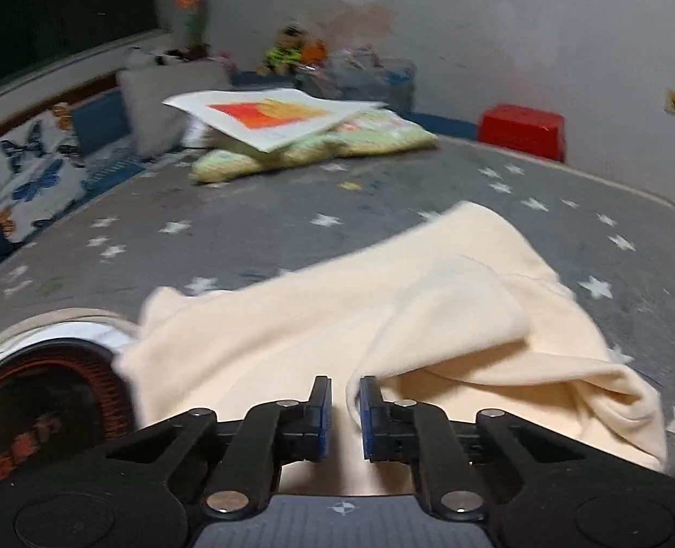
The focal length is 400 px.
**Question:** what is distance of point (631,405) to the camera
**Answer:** 15.0 cm

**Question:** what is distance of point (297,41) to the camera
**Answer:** 189.3 cm

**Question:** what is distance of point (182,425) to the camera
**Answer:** 8.6 cm

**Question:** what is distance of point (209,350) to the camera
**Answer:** 22.1 cm

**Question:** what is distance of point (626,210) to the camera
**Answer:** 35.6 cm

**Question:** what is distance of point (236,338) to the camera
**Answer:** 22.6 cm

